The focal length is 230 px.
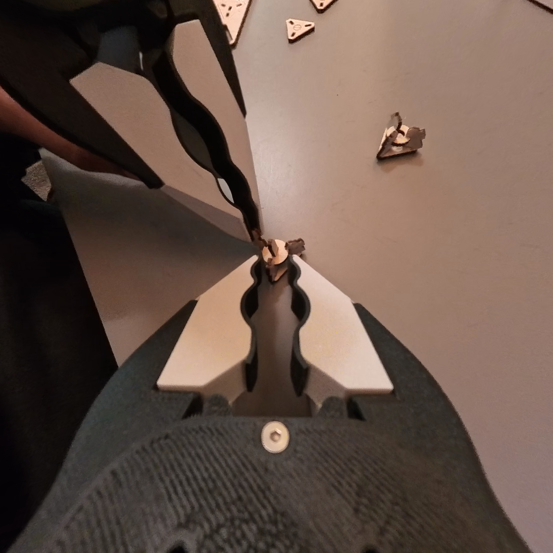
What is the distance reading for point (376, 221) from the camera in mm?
162

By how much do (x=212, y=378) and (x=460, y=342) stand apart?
0.143 metres

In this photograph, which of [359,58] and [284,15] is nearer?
[359,58]

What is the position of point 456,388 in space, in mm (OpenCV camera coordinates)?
(99, 62, 128)

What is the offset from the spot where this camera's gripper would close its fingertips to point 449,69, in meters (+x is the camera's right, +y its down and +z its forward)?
(0.144, -0.158, 0.040)

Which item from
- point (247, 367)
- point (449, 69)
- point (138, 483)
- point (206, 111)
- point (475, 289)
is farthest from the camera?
point (449, 69)

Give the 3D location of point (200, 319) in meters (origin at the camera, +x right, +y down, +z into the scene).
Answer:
(-0.028, 0.016, 0.085)

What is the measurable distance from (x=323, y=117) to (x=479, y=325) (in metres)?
0.189

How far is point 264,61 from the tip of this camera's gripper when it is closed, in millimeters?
201

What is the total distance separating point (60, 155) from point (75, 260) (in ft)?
0.329

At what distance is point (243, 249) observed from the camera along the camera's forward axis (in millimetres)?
166

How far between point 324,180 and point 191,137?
3.80 inches

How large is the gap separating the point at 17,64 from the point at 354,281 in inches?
6.53

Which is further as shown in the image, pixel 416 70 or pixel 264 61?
pixel 264 61

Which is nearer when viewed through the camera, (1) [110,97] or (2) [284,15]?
(1) [110,97]

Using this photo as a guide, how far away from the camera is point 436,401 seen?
0.060 meters

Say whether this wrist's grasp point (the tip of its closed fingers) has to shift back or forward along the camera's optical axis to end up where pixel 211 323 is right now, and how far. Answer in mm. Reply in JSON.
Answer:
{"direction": "back", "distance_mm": 69}

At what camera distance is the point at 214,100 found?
0.363 feet

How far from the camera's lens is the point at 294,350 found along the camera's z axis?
0.075 metres

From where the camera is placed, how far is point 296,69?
0.212 meters

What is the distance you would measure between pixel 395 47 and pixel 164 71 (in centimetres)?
22.1

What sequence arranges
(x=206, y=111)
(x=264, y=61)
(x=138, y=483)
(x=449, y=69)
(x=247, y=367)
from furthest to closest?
(x=264, y=61)
(x=449, y=69)
(x=206, y=111)
(x=247, y=367)
(x=138, y=483)

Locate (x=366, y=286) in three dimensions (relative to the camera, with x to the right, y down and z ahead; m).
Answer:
(0.058, 0.006, 0.150)

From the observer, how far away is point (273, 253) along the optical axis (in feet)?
0.476

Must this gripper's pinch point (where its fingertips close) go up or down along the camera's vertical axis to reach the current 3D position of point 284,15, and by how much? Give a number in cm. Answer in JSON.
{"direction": "up", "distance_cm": 25.0}

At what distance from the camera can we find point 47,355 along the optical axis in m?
0.154

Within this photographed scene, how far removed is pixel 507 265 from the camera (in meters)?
0.144
